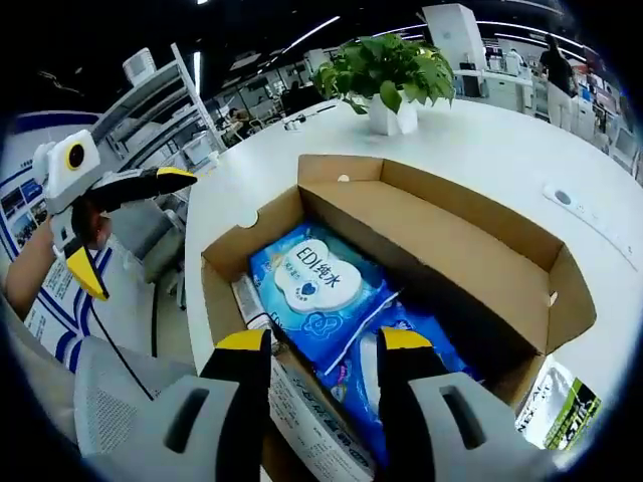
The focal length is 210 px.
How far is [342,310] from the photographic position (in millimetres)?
176

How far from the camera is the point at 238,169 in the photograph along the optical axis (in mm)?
782

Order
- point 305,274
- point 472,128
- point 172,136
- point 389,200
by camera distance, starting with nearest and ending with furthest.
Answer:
point 305,274 → point 389,200 → point 472,128 → point 172,136

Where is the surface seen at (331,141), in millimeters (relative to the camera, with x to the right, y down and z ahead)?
(27, -308, 628)

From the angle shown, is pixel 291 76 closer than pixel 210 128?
No

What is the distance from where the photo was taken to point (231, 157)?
3.436 feet

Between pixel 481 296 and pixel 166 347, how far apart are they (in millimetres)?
1918

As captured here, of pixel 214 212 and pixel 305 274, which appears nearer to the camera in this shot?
pixel 305 274

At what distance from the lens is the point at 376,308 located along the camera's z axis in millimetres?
155

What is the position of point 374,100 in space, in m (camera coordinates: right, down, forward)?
(0.131, -0.346, 0.446)

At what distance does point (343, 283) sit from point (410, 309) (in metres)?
0.068

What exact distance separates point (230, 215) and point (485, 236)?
51.3 centimetres

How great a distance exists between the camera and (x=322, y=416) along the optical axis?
0.106 m

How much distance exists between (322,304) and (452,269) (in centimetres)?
11.4

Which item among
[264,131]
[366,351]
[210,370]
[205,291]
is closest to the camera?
[210,370]

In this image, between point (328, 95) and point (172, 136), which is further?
point (172, 136)

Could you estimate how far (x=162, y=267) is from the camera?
1.279 meters

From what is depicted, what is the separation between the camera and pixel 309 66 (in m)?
4.863

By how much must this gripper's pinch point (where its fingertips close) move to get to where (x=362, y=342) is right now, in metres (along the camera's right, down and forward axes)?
(0.018, 0.023, 0.014)

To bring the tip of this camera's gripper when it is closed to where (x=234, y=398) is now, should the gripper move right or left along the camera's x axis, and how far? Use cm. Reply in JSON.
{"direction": "left", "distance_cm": 4.0}

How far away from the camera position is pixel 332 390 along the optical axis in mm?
121

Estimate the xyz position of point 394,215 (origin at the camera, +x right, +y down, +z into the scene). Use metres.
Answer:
(0.069, -0.021, 0.195)

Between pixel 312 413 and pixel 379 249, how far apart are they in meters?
0.134

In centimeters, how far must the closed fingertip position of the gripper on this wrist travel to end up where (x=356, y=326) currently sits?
3.5

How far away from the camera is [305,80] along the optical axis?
205.37 inches

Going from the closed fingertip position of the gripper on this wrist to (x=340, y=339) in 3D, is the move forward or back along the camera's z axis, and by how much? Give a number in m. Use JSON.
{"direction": "forward", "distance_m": 0.026}

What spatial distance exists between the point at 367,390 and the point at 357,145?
1.811 ft
